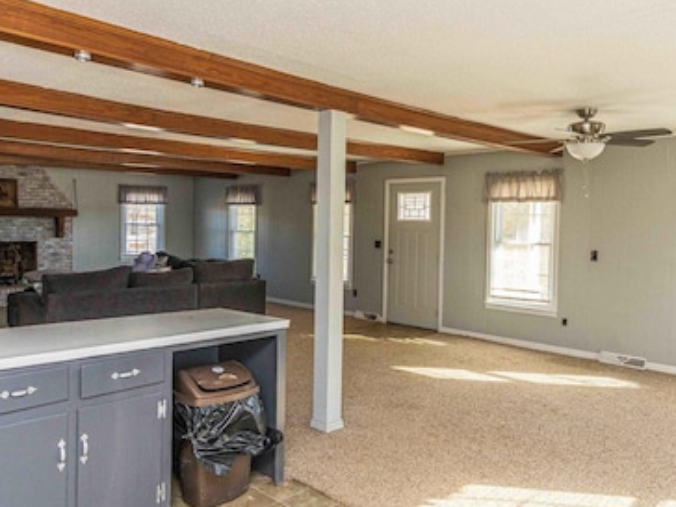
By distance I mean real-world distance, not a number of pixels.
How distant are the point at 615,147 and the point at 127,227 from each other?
27.5 ft

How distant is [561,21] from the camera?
268 centimetres

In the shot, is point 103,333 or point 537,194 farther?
point 537,194

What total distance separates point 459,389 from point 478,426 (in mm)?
955

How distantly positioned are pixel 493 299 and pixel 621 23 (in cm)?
490

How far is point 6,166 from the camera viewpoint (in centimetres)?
982

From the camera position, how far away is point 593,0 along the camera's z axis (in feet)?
7.95

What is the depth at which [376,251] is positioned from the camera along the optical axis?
28.5 feet

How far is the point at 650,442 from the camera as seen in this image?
397 cm

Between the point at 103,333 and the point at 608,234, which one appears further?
the point at 608,234

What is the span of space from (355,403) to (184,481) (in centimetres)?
185

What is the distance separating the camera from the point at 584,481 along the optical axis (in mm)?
3369

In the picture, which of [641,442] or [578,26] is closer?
[578,26]

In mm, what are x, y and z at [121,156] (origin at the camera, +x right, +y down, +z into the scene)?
(-3073, -1374, 8845)

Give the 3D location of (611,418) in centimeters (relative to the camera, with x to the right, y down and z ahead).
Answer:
(200, 121, 444)

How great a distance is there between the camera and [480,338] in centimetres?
738

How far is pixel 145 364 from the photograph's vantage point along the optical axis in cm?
279

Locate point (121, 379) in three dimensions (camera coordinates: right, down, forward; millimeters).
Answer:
(-939, 550, 2704)

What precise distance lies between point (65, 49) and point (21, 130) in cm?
348

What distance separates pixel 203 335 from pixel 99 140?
4.13m

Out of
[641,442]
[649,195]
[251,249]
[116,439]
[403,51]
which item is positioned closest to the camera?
[116,439]

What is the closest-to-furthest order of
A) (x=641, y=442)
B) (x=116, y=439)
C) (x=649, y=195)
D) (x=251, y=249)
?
(x=116, y=439), (x=641, y=442), (x=649, y=195), (x=251, y=249)

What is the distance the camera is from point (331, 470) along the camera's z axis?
11.5 feet
